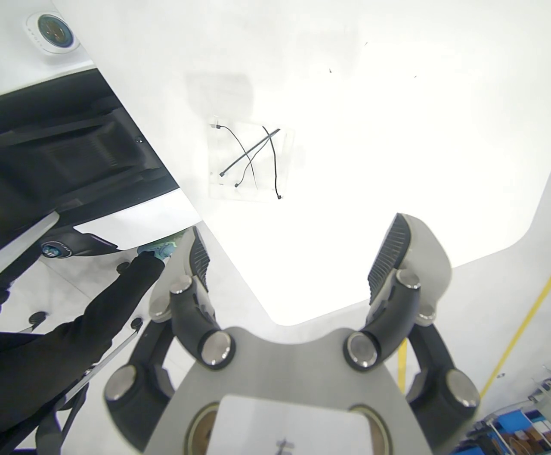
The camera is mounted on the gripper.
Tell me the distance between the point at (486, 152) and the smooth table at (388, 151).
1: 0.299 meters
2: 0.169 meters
2
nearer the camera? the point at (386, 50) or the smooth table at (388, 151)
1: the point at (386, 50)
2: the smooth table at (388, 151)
1
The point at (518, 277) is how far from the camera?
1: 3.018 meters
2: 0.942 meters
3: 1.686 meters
3
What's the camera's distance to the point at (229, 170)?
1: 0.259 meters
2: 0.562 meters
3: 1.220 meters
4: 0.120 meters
1
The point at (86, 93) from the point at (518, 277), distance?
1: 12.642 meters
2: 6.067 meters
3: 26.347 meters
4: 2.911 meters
4
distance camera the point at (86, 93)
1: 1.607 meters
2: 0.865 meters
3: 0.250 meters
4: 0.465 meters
4
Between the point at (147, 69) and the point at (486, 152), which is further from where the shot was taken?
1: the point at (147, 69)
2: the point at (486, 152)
2
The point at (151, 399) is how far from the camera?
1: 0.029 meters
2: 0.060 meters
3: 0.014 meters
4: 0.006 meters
2
